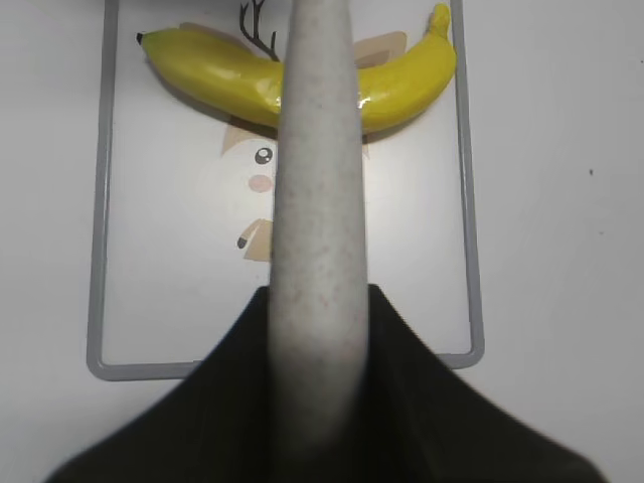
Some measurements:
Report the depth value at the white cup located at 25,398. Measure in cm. White cup not visible
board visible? Yes
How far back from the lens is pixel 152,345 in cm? 27.4
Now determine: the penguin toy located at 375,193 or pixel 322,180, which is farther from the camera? Not in view
